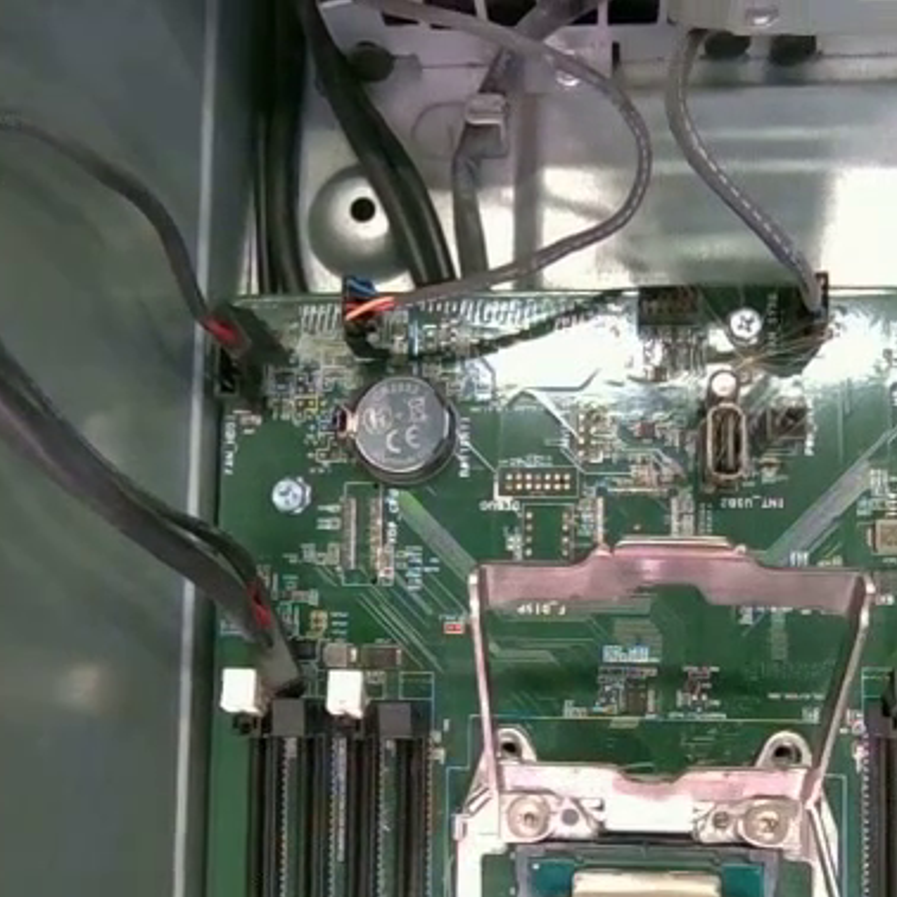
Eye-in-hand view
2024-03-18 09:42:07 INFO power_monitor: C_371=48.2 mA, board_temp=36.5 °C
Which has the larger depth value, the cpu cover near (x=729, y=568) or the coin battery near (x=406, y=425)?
the coin battery

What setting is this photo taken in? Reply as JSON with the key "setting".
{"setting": "inside an open metal computer case"}

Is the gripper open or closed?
Can't tell, no gripper visible.

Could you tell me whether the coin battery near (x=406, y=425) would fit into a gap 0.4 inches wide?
no

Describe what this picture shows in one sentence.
It shows the inside of a metal computer case with a green circuit board, a round battery, dark cables, memory slots and a raised metal frame at the processor socket.

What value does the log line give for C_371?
The log line gives C_371 as 48.2 mA.

